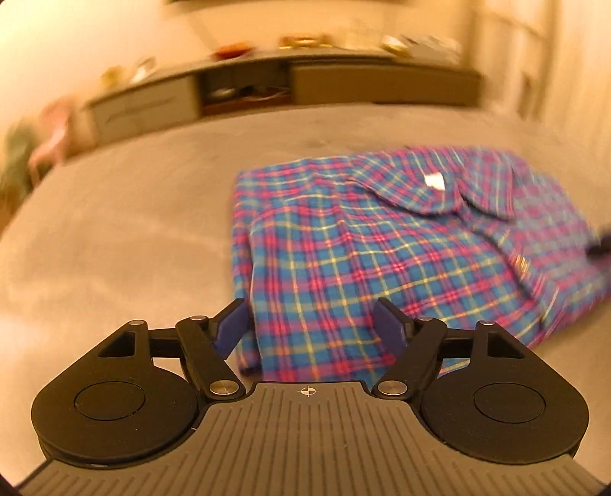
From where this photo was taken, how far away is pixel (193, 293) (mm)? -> Around 189 mm.
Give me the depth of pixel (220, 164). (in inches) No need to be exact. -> Around 13 in.
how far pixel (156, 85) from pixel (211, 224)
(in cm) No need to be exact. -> Around 130 cm.
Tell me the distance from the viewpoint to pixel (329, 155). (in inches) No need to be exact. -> Around 13 in.
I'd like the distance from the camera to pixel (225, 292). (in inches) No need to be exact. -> Around 7 in.
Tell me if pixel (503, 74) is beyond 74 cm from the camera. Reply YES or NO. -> YES.
